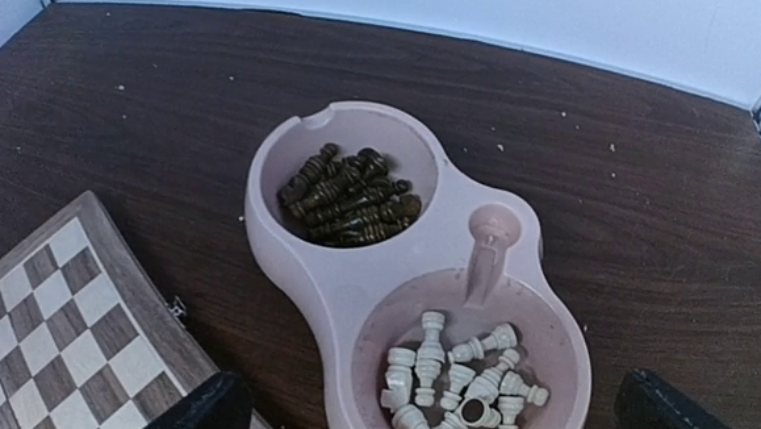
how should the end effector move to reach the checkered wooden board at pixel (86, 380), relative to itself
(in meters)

0.216 m left, 0.116 m down, 0.067 m forward

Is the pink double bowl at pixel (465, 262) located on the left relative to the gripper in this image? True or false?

False

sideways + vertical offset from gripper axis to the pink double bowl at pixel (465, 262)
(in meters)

0.020 m right, 0.067 m down

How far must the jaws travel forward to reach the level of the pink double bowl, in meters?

About 0.150 m

